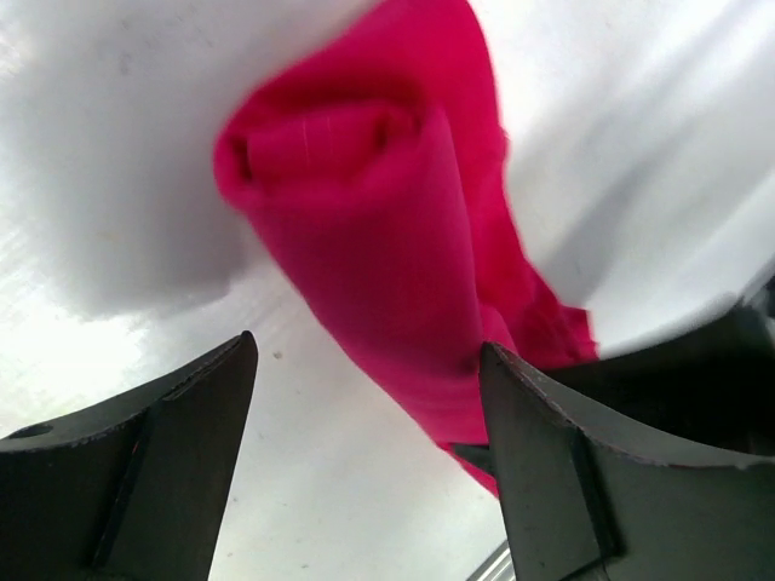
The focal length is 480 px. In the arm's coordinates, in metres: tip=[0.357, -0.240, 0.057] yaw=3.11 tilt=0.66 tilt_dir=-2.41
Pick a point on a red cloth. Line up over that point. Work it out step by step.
Red cloth: at (359, 162)
Where the gripper would land: (365, 348)
Offset right in the picture ≈ -0.003 m
Offset up in the picture ≈ 0.058 m
Picture right, in the arm's axes = (cos(yaw), sin(yaw)) = (cos(3.11), sin(3.11)) = (-1.000, 0.032)
Picture up, in the arm's axes = (-sin(yaw), cos(yaw)) = (-0.032, -1.000)
Move = offset right * picture right + offset up * picture up = -0.003 * (-1.000, 0.032) + 0.058 * (-0.032, -1.000) = (0.001, -0.058) m
Goal = tip + move = (0.357, -0.240) + (0.001, -0.058) = (0.358, -0.298) m
Length of the move = sqrt(0.001^2 + (-0.058)^2) = 0.058 m
Already lined up (within 0.02 m)? 0.058 >= 0.02, so no
